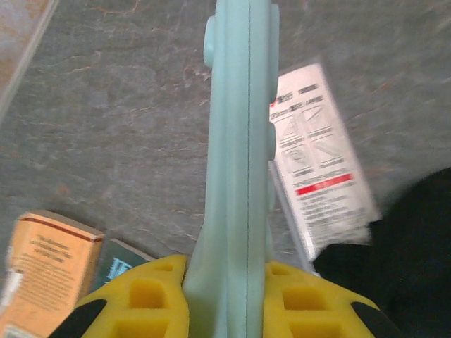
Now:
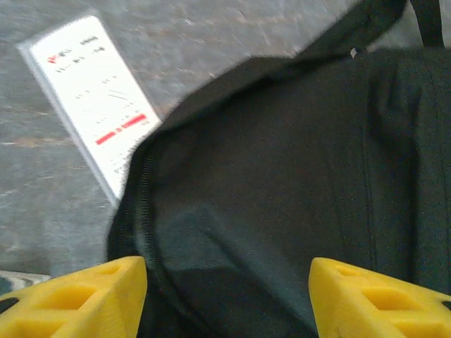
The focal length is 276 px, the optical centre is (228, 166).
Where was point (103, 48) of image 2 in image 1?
[320, 98]
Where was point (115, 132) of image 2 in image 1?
[317, 187]
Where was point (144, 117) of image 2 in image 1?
[351, 177]
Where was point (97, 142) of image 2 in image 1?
[297, 192]
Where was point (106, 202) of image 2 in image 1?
[293, 250]
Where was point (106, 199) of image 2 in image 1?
[294, 247]
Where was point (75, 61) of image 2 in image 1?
[292, 108]
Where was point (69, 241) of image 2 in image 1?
hidden
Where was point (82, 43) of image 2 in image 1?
[301, 90]
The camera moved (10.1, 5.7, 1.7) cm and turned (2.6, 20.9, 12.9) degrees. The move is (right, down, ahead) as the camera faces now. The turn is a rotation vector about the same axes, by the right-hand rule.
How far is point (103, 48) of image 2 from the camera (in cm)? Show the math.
In image 1: (320, 98)
Lens distortion: small
Corrected for the turn = (320, 98) rotated by (-2.6, -20.9, -12.9) degrees = (202, 107)
Shift in x = 202 - 103 = 99 px
Pixels from centre = 202 - 228 = -26 px
Depth = (focal length × move right - pixels from centre × move ahead) / shift = (276 × 10.1 - (-26) × 1.7) / 99 = (2787.6 - (-44.2)) / 99 = 2831.8 / 99 = 28.6 cm
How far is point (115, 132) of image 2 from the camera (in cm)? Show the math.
In image 1: (317, 187)
Lens distortion: small
Corrected for the turn = (317, 187) rotated by (-2.6, -20.9, -12.9) degrees = (218, 190)
Shift in x = 218 - 115 = 103 px
Pixels from centre = 218 - 228 = -10 px
Depth = (focal length × move right - pixels from centre × move ahead) / shift = (276 × 10.1 - (-10) × 1.7) / 103 = (2787.6 - (-17)) / 103 = 2804.6 / 103 = 27.2 cm
